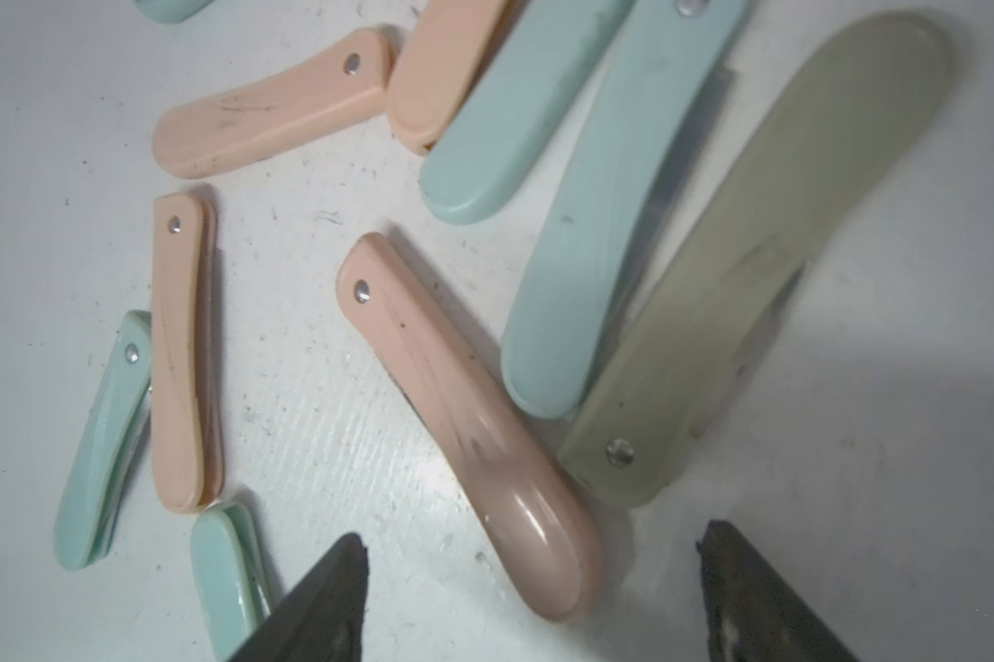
| grip width for the glossy pink knife @ (475, 433) | 20 millimeters |
| the glossy pink knife @ (475, 433) depth from viewpoint | 106 millimeters |
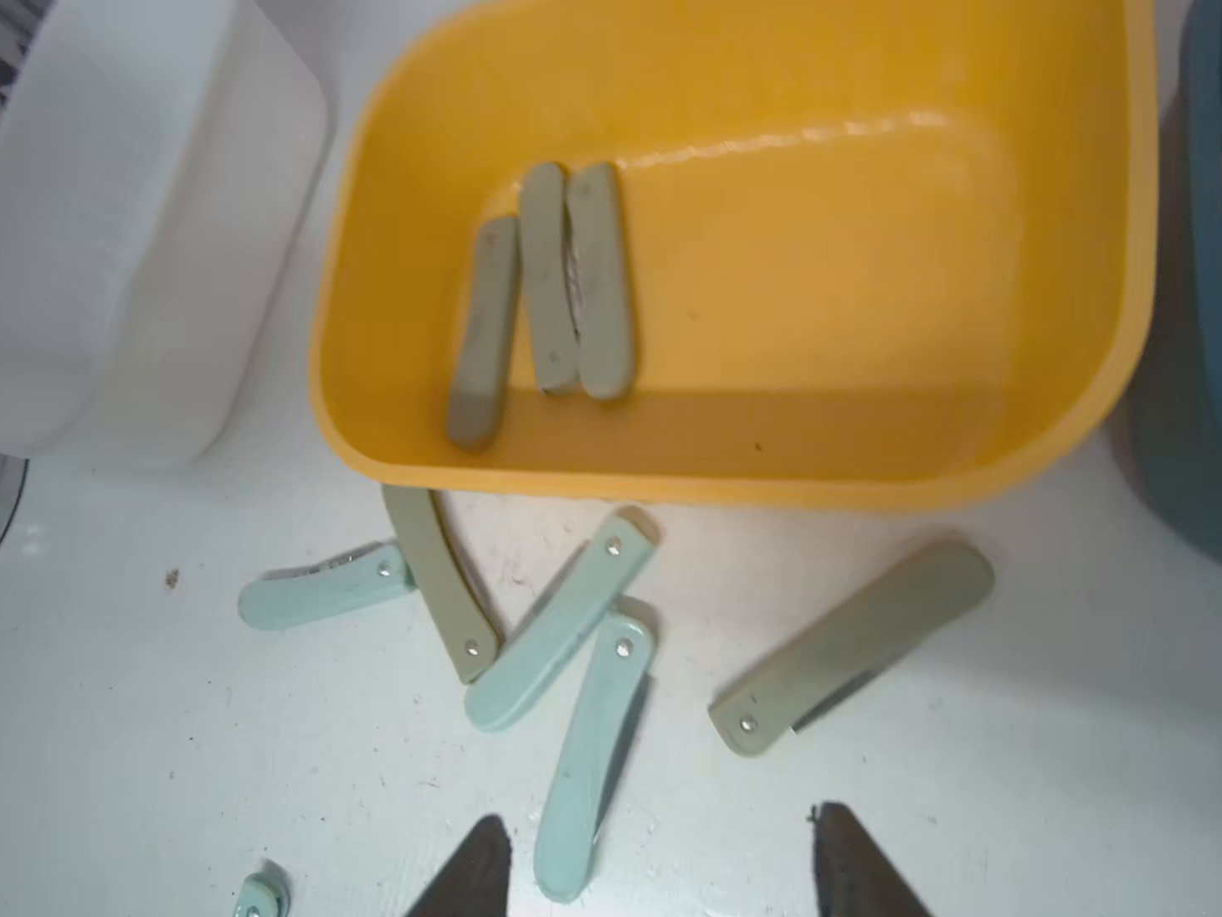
| the grey-green knife @ (853, 647) depth from viewpoint | 183 millimeters |
